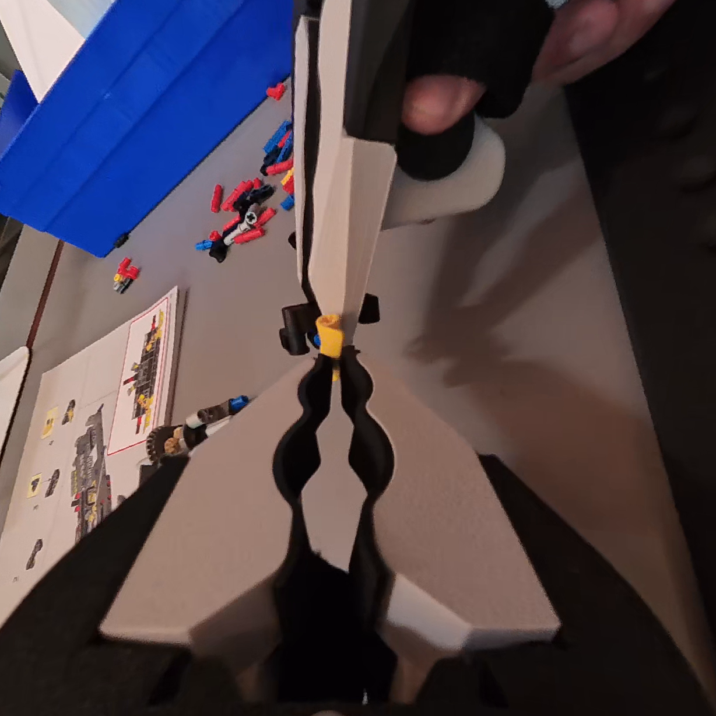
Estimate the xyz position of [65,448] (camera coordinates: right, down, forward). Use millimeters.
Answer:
(-217, 68, 332)

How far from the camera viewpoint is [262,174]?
0.327 m

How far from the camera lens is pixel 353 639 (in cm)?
14.6

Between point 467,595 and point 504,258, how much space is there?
15.0 centimetres

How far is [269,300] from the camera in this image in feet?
0.880

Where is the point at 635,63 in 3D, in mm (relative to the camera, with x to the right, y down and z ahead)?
(91, -94, 173)

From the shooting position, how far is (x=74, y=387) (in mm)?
366

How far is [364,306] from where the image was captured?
159 millimetres

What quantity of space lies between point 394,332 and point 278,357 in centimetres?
6.9

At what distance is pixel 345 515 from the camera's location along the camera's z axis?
18.0 centimetres

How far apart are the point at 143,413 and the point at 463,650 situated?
0.276 m

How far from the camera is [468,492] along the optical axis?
86mm

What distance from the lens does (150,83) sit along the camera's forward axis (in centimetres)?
34.1

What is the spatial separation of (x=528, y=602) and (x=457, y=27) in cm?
12.6

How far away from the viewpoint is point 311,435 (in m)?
0.103

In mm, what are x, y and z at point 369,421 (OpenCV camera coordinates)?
(2, 15, 104)
